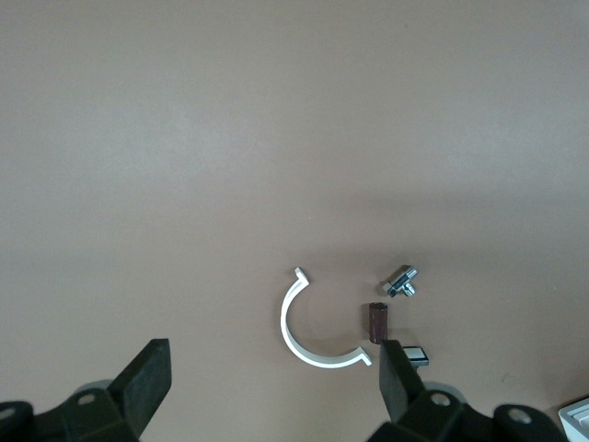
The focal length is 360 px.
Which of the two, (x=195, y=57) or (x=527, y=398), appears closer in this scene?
(x=195, y=57)

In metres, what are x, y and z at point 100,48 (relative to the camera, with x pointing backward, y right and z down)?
(-0.522, -0.291, -0.261)

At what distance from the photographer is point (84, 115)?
0.535 metres

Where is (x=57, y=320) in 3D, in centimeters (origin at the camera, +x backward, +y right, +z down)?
(-58.4, -39.6, 15.8)

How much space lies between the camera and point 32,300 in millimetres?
578

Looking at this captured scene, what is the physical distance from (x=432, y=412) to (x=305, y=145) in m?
0.482

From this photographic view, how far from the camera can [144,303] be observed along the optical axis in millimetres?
582

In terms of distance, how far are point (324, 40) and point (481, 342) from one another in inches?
21.70

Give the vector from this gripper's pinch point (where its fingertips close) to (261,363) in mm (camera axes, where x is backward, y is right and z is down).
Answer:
(-437, -50, 171)

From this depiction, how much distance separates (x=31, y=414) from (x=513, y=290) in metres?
0.656

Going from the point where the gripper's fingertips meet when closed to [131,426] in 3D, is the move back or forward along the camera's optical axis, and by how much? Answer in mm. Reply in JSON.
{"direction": "back", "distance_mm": 79}

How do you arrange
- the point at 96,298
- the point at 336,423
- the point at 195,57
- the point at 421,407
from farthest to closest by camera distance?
the point at 336,423 → the point at 96,298 → the point at 195,57 → the point at 421,407

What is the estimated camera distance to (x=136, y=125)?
539 millimetres

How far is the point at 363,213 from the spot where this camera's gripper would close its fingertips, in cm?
42.5

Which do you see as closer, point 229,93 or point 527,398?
point 229,93

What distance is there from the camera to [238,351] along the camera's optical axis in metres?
0.597

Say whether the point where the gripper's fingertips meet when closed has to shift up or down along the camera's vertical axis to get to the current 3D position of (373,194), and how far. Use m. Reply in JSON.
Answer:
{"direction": "up", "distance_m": 0.110}

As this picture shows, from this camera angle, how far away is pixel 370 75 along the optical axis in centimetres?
53.4

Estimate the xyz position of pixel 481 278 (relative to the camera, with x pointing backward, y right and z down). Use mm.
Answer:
(-585, 304, 88)

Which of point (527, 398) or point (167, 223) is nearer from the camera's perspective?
point (167, 223)

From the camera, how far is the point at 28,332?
1.922 feet

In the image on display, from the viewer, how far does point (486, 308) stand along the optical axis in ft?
1.948

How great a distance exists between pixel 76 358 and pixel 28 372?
0.085 m

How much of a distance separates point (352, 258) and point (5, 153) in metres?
0.561

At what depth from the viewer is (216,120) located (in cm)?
54.0

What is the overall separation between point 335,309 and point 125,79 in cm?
48.3

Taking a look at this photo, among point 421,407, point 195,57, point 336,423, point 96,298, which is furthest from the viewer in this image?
point 336,423
